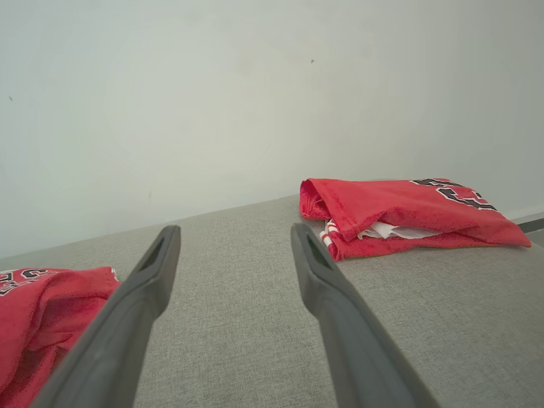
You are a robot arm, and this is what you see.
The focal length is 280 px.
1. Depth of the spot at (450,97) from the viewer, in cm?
62.3 centimeters.
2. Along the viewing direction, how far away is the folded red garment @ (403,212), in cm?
28.7 centimeters.
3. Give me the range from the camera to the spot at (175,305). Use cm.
25.2 centimeters.
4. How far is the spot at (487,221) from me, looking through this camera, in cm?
29.7 centimeters.
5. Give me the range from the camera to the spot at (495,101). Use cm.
64.5 centimeters.
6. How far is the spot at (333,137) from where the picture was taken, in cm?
60.9 centimeters.
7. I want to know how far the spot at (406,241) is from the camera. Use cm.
29.4 centimeters.
